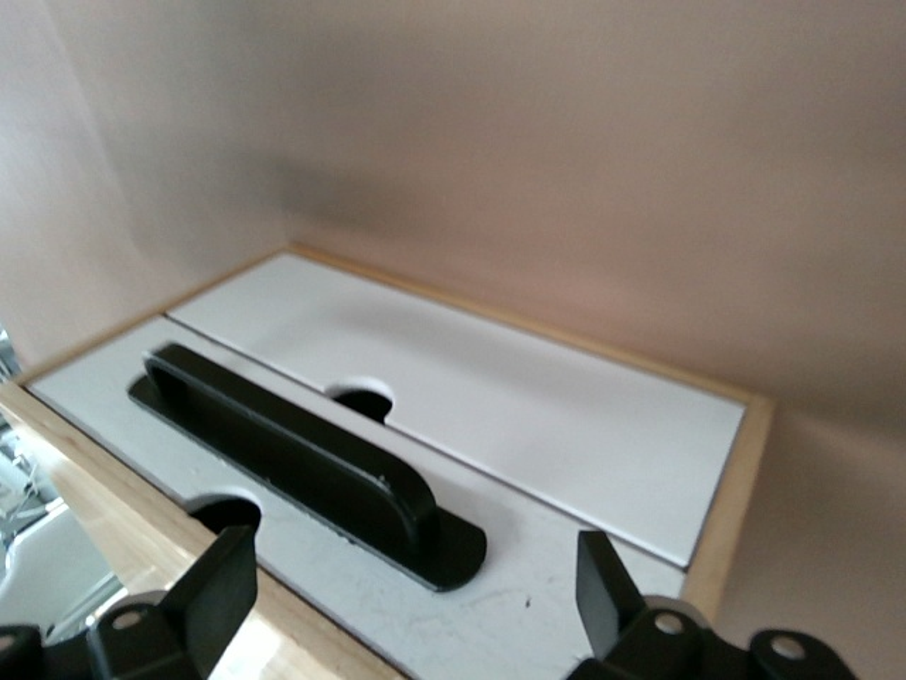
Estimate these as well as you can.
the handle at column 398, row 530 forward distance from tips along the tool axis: 1.3 inches
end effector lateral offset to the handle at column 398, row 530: Left: 0.4 inches
